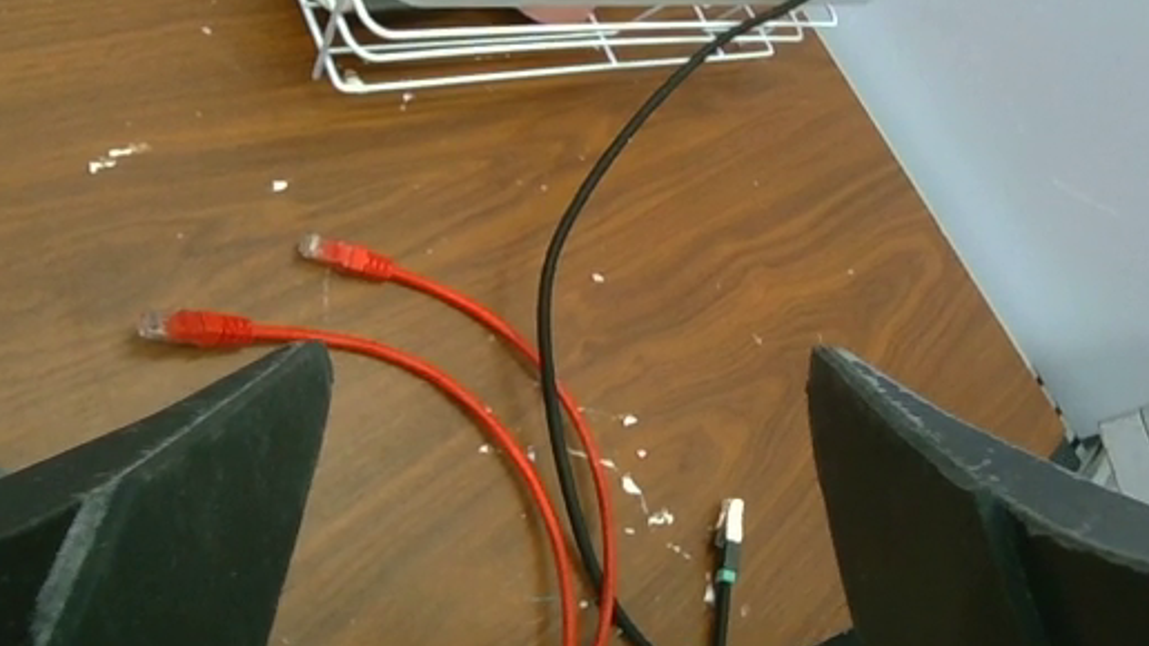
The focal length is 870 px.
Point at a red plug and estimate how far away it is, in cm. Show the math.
Pixel: (368, 263)
Edge pixels: (302, 242), (395, 273)
Apparent span = √((395 − 302)² + (273 − 242)²) = 98 px
Actual span ≈ 4.5 cm
Distance = focal length × actual span ÷ apparent span = 870 × 4.5 ÷ 98 = 39.9 cm
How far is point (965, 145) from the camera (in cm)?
77.6
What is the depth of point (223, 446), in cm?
10.7
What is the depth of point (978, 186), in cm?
77.8
